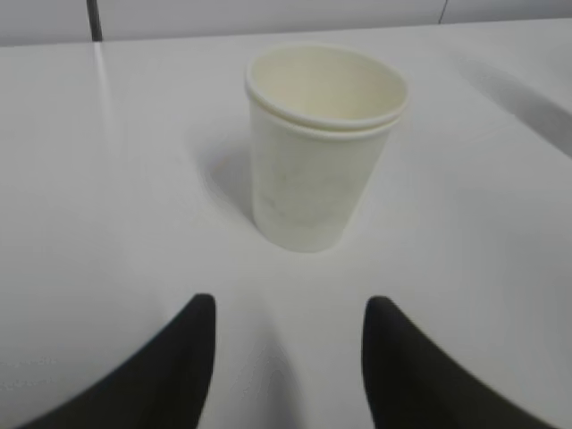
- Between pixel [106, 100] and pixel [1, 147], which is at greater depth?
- pixel [106, 100]
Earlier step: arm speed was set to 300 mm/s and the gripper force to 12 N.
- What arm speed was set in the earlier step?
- 300 mm/s
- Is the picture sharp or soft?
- The picture is a little soft and blurry.
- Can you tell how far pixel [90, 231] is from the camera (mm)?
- approximately 220 millimeters
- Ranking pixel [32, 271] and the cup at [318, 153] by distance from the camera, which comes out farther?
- pixel [32, 271]
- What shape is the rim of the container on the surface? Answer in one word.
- Round
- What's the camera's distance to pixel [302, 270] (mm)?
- approximately 218 millimeters
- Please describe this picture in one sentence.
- A white cup stands on a pale, smooth surface, with two dark gripper fingers reaching in from the bottom of the view.
